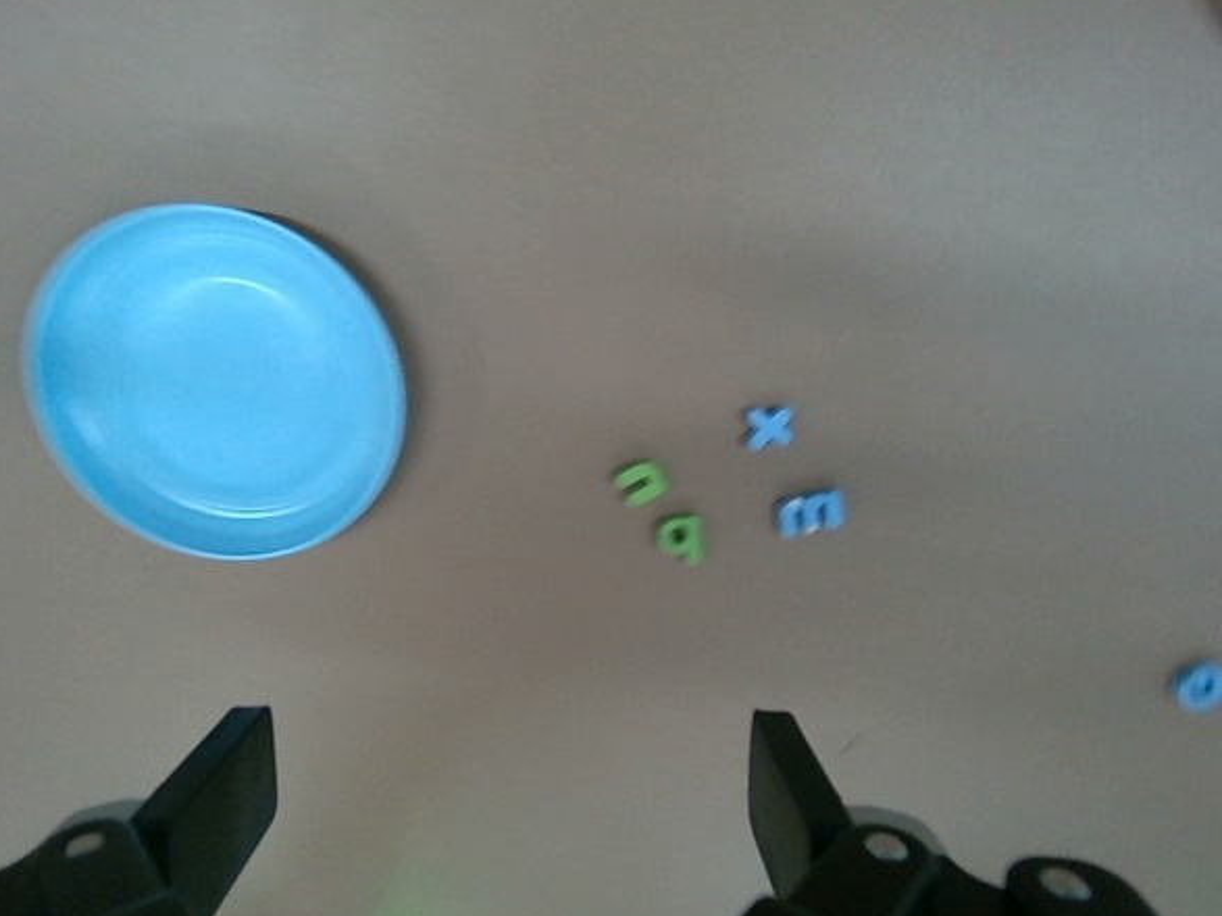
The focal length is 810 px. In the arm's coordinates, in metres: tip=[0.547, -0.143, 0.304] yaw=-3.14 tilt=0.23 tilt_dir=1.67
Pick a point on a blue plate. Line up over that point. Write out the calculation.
Blue plate: pixel (215, 373)
Where the gripper would land: (530, 389)
Gap right in the image ≈ -0.175 m
Gap up in the image ≈ 0.015 m
Image right, in the arm's axes = (cos(yaw), sin(yaw)) = (cos(-3.14), sin(-3.14)) = (-1.000, -0.002)
Image up, in the arm's axes = (-sin(yaw), cos(yaw)) = (0.002, -1.000)
Move = gap right × image right + gap up × image up = -0.175 × (-1.000, -0.002) + 0.015 × (0.002, -1.000) = (0.175, -0.015) m
Goal = tip + move = (0.547, -0.143) + (0.175, -0.015) = (0.722, -0.158) m
Length of the move = √(0.175² + (-0.015)²) = 0.176 m
Already lined up (within 0.02 m)? 0.176 ≥ 0.02, so no
